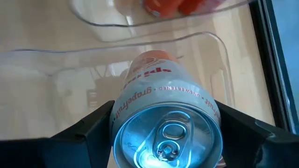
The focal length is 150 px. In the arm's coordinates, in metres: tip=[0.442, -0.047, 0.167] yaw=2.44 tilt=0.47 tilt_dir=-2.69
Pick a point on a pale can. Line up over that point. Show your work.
Pale can: pixel (166, 135)
Spot straight below the gripper: (164, 109)
Offset right in the image ~ -0.008 m
Offset up in the image ~ -0.011 m
Image right, in the arm's axes = (cos(yaw), sin(yaw)) = (cos(2.44), sin(2.44)) = (-0.764, 0.645)
Image up, in the arm's axes = (-sin(yaw), cos(yaw)) = (-0.645, -0.764)
Move = offset right * image right + offset up * image up = -0.008 * (-0.764, 0.645) + (-0.011) * (-0.645, -0.764) = (0.013, 0.003) m
Goal = tip + move = (0.442, -0.047) + (0.013, 0.003) = (0.455, -0.044) m
Length of the move = sqrt(0.013**2 + 0.003**2) = 0.013 m
Lined up already (within 0.02 m)? 0.013 < 0.02, so yes
